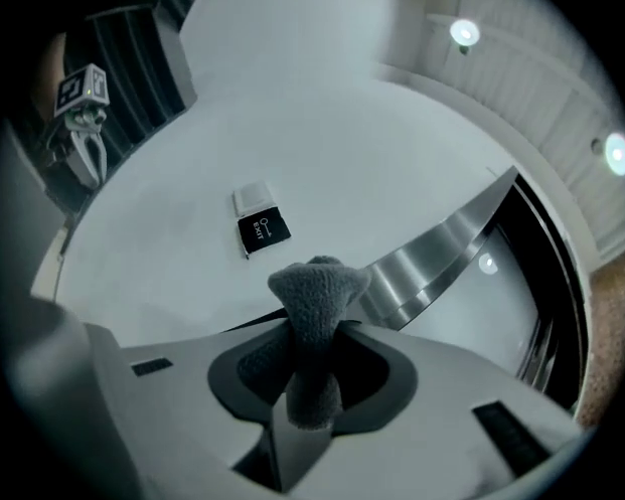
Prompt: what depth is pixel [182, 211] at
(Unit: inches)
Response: about 11.8 inches

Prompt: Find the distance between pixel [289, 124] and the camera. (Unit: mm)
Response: about 474 millimetres

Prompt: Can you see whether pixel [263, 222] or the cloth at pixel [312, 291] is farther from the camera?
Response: pixel [263, 222]

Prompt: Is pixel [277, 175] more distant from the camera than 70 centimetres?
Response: no

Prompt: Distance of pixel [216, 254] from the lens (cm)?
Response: about 25.4 centimetres

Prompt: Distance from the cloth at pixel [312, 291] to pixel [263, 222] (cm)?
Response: about 23.5 centimetres

